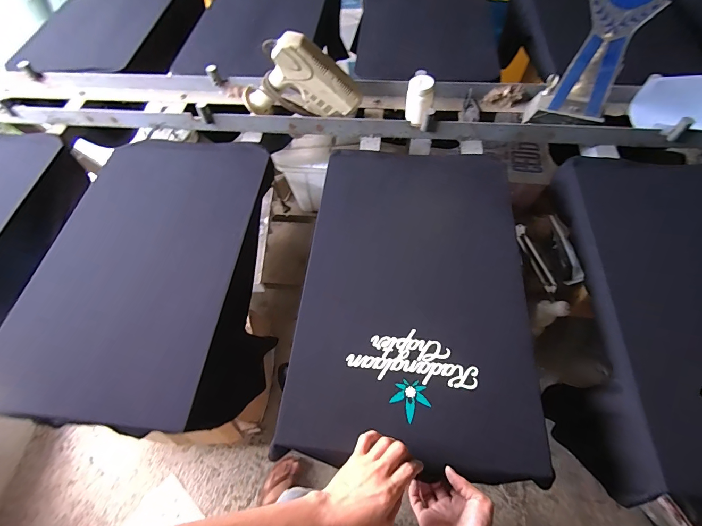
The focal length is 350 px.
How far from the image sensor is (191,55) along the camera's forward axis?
1.107 m

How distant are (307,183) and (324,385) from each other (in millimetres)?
1295

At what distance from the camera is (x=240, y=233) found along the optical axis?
2.381ft

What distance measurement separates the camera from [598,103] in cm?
77.0

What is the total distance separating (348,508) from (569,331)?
1.209 meters

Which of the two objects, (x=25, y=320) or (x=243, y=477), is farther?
(x=243, y=477)

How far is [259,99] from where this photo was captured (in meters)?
0.902

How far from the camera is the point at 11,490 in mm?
1288

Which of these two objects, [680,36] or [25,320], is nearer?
[25,320]

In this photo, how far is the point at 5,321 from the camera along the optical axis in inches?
25.99

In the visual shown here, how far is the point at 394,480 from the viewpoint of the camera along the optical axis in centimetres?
43.5

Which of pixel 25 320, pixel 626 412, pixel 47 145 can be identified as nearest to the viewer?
pixel 626 412

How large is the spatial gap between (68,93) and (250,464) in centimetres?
137.0

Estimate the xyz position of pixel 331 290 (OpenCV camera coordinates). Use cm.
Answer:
(-3.6, 5.0, 63.4)

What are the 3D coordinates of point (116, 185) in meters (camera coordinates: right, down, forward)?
(-0.554, -0.184, 0.824)

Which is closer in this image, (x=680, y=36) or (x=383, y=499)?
(x=383, y=499)

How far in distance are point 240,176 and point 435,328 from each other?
0.552 meters

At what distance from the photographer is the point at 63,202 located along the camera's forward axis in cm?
99.4

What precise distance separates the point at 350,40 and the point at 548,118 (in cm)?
95.9

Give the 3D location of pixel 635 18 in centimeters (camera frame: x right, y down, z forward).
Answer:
(52.2, -44.9, 64.1)

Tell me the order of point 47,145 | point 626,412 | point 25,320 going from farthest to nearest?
point 47,145 > point 25,320 > point 626,412

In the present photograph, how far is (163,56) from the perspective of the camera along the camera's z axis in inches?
47.36

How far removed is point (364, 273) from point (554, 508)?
1169mm
